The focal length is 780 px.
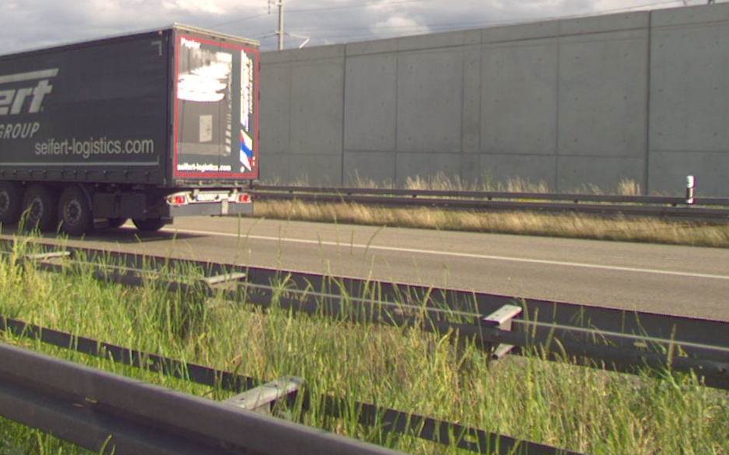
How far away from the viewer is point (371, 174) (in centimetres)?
2830

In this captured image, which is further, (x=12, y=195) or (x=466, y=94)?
(x=466, y=94)

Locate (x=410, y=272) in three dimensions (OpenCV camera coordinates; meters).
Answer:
(0.60, 0.60, 11.46)

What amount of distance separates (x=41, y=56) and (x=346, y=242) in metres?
7.59

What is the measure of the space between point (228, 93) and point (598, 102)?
571 inches

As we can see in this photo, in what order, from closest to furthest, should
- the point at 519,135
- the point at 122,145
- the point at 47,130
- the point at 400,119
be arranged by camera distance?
the point at 122,145 → the point at 47,130 → the point at 519,135 → the point at 400,119

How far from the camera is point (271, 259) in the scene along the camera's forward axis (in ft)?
41.3

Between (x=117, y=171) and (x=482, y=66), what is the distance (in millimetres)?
14801

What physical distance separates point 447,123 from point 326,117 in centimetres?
1302

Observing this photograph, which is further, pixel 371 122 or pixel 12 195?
pixel 371 122

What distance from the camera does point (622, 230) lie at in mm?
18100

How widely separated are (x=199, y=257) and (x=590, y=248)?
7.52 meters

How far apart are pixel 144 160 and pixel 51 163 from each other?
2.92 m

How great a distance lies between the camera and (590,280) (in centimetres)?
1125

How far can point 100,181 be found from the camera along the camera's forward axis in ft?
48.7

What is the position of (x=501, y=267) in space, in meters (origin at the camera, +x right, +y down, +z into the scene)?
(1.99, 0.56, 12.49)

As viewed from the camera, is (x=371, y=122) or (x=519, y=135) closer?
(x=519, y=135)

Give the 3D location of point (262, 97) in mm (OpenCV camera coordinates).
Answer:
(-1626, -2026, 12389)

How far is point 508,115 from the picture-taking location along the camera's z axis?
2565 cm

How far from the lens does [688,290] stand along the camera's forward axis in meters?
10.5

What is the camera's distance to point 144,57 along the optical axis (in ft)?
45.7

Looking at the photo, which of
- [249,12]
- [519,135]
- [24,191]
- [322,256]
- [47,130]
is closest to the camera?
[249,12]

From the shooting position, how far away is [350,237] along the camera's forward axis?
56.8 ft
